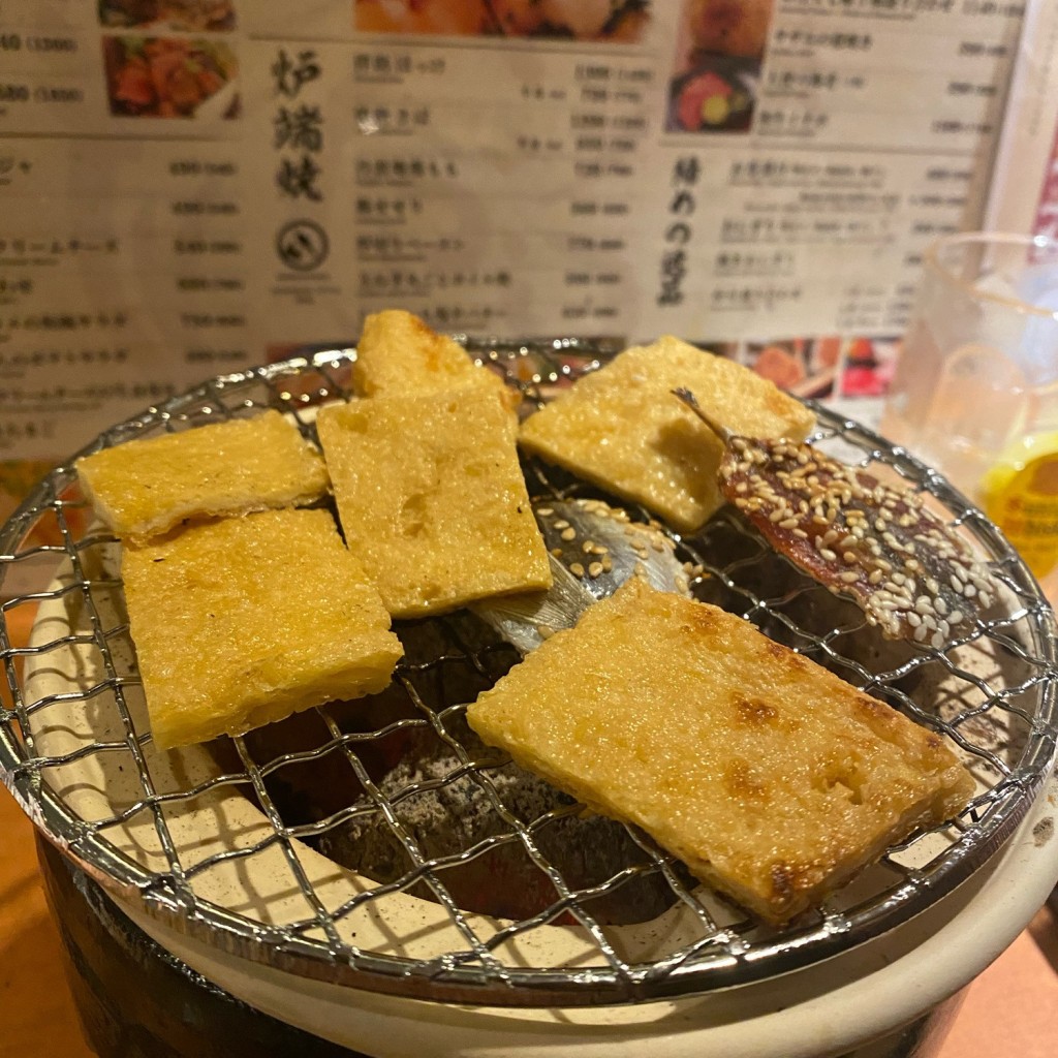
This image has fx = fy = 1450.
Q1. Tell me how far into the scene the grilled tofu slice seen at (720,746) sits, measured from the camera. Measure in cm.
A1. That's 21.4 cm.

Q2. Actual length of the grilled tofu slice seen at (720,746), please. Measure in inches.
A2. Looks like 2.7 in.

